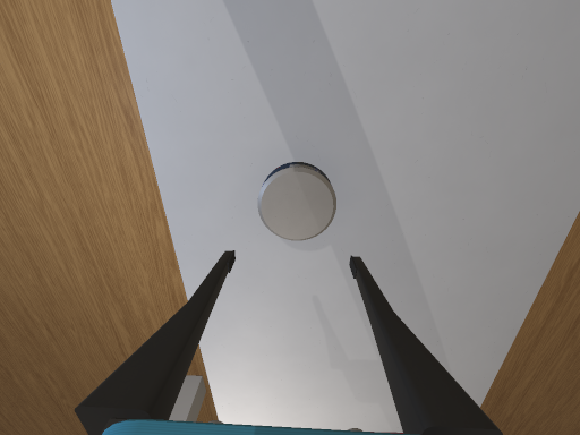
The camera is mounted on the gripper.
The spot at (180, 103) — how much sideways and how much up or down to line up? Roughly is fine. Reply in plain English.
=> Just 12 cm to the left and 9 cm up.
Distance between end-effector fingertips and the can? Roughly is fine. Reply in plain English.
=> 11 cm from the fingertips.
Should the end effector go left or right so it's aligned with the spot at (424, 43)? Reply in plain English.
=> Right, I think.
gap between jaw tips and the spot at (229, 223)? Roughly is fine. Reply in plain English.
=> The gap is 17 cm.
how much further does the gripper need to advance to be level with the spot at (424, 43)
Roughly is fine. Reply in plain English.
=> 14 cm.
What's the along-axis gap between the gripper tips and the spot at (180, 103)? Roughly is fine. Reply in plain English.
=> Around 14 cm to go.
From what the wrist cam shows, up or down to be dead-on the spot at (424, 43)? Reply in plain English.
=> Direction: up.
